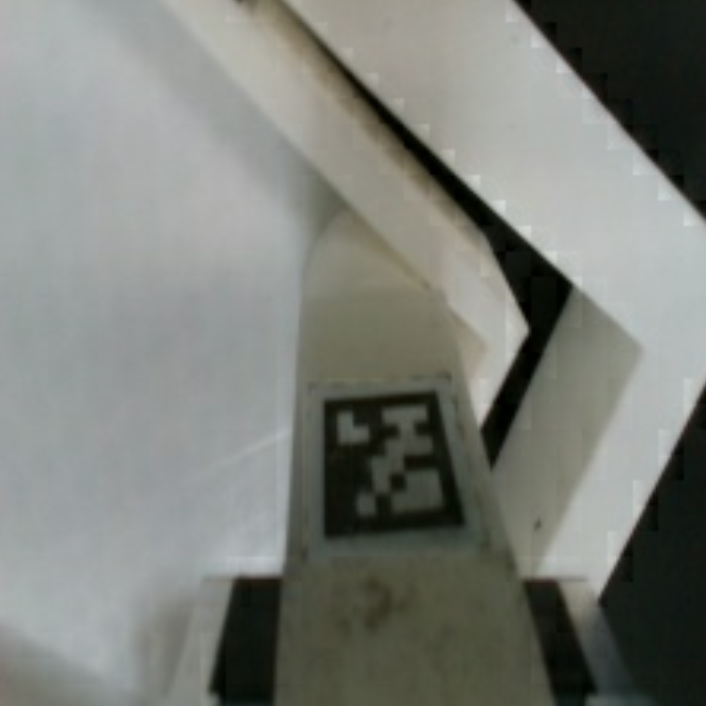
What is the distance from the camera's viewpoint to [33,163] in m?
0.122

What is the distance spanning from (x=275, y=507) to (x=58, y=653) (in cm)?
7.7

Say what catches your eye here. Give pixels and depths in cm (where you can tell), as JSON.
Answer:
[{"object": "panel floor", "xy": [125, 316], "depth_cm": 13.4}, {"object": "leg", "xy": [392, 443]}]

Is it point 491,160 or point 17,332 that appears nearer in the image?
point 491,160

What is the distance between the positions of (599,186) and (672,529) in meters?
0.105

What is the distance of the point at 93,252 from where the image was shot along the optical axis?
129 millimetres

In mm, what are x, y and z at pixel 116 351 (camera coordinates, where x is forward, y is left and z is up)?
(137, 64, 0)

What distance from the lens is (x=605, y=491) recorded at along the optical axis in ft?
0.417

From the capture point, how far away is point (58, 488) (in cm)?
14.7

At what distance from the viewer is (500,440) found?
6.15 inches

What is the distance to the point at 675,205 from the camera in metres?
0.108

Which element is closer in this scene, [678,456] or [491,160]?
[491,160]

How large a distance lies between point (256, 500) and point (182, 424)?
25 mm

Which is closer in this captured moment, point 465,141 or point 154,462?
point 465,141

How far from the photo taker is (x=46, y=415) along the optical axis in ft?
0.460

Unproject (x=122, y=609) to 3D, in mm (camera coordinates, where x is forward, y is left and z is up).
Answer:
(161, 73, -46)

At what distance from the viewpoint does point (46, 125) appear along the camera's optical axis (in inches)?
4.71

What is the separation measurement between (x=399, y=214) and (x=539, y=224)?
3.0cm
